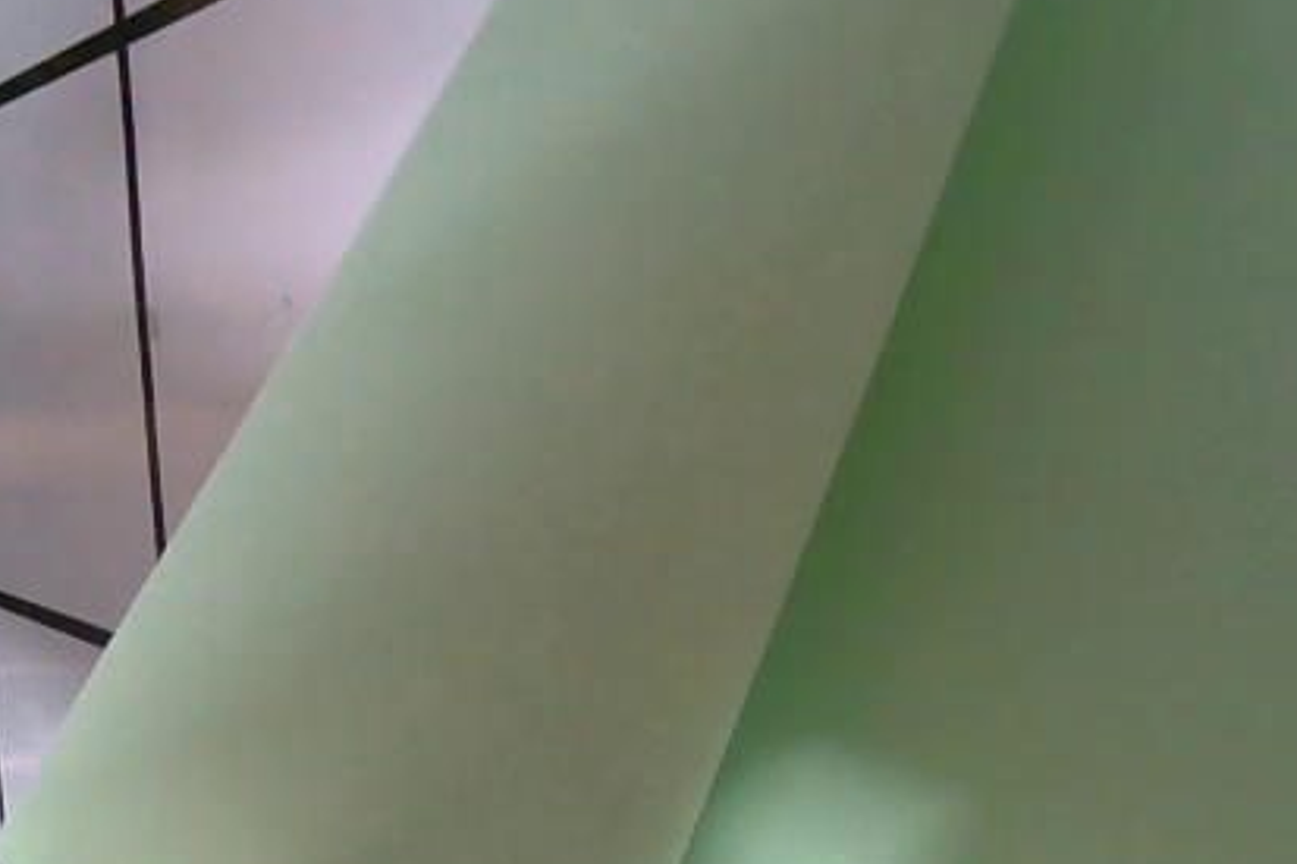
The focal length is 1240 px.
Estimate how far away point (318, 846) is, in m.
0.10
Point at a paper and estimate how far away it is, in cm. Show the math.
Position in the image: (400, 727)
Edge pixels: (275, 375), (785, 579)
Span in the image = sqrt((785 - 275)**2 + (579 - 375)**2) = 549 px
Actual span ~ 4.4 cm
Distance = focal length * actual span / span in the image = 1240 * 4.4 / 549 = 9.9 cm
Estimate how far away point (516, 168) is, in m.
0.09
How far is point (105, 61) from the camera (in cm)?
19.6
